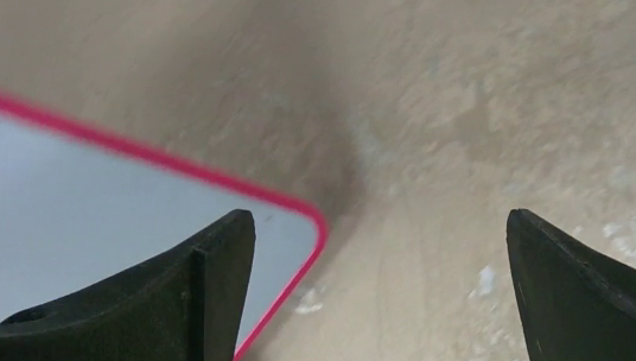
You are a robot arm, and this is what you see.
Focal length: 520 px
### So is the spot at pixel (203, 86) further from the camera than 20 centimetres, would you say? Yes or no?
Yes

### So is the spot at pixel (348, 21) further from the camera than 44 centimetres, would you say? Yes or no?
No

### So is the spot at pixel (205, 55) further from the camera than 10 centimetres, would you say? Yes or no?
Yes

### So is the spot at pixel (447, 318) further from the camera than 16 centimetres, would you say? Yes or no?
Yes

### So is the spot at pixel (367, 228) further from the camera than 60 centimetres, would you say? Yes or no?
No

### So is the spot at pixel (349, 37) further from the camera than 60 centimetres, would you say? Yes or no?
No

